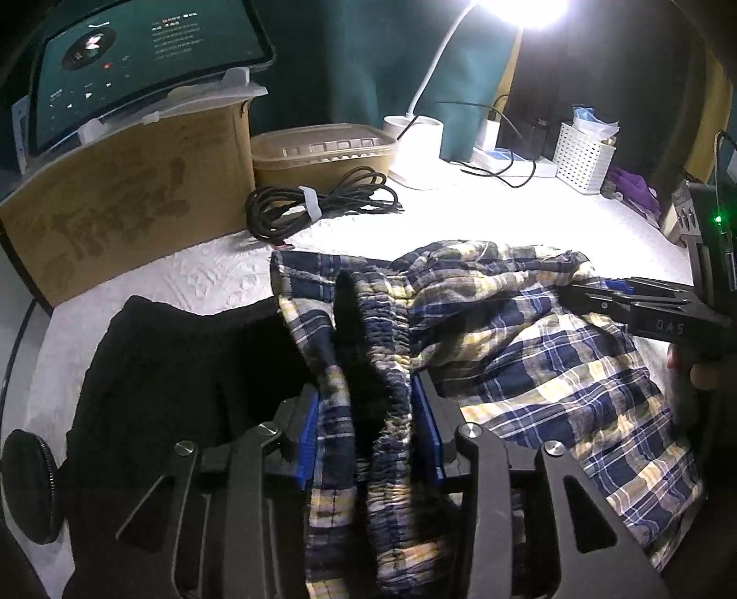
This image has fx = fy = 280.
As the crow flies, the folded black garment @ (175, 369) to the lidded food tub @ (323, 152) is 22.6 cm.
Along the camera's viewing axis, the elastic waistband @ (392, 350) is 10.4 cm out.
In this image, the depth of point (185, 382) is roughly 12.4 cm.
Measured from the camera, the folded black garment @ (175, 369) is 12.7 cm away.
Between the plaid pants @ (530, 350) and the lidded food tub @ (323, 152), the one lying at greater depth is the lidded food tub.
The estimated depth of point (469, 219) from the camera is 28.5 cm.
